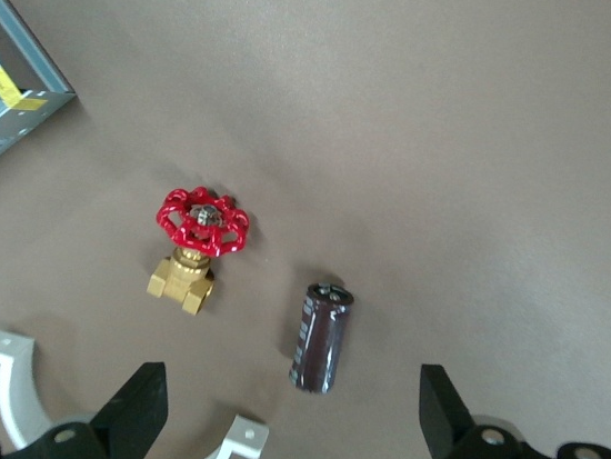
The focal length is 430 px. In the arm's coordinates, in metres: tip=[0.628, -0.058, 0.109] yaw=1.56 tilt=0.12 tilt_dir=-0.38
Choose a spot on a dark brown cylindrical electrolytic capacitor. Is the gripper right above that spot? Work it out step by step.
Dark brown cylindrical electrolytic capacitor: pixel (328, 302)
Spot straight below the gripper: (310, 296)
Offset right in the image ≈ 0.011 m
Offset up in the image ≈ -0.002 m
Image right, in the arm's axes = (cos(yaw), sin(yaw)) = (cos(1.56), sin(1.56)) = (0.011, 1.000)
Image up, in the arm's axes = (-sin(yaw), cos(yaw)) = (-1.000, 0.011)
Move = offset right * image right + offset up * image up = 0.011 * (0.011, 1.000) + (-0.002) * (-1.000, 0.011) = (0.002, 0.011) m
Target = tip + move = (0.628, -0.058) + (0.002, 0.011) = (0.630, -0.047) m
Distance to move = sqrt(0.002^2 + 0.011^2) = 0.011 m
Lined up (within 0.02 m)? 0.011 < 0.02, so yes
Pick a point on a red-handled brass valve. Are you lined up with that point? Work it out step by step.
Red-handled brass valve: pixel (207, 228)
Spot straight below the gripper: (310, 296)
Offset right in the image ≈ -0.053 m
Offset up in the image ≈ 0.046 m
Image right, in the arm's axes = (cos(yaw), sin(yaw)) = (cos(1.56), sin(1.56)) = (0.011, 1.000)
Image up, in the arm's axes = (-sin(yaw), cos(yaw)) = (-1.000, 0.011)
Move = offset right * image right + offset up * image up = -0.053 * (0.011, 1.000) + 0.046 * (-1.000, 0.011) = (-0.047, -0.052) m
Target = tip + move = (0.628, -0.058) + (-0.047, -0.052) = (0.581, -0.110) m
Distance to move = sqrt((-0.047)^2 + (-0.052)^2) = 0.070 m
Lined up (within 0.02 m)? 0.070 >= 0.02, so no
